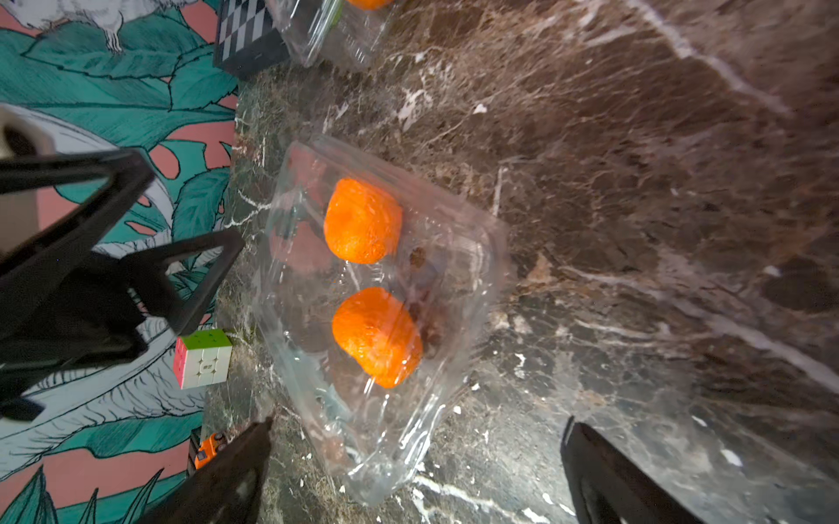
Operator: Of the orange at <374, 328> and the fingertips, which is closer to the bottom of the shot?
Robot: the fingertips
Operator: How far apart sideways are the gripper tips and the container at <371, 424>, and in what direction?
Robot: left: 36 mm
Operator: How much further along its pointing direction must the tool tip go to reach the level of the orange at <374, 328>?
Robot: about 84 mm
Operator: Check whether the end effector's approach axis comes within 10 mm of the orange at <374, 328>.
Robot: no
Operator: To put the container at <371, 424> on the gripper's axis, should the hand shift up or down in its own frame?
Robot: down
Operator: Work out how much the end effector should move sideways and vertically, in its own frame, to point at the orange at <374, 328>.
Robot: left: 27 mm, down: 24 mm
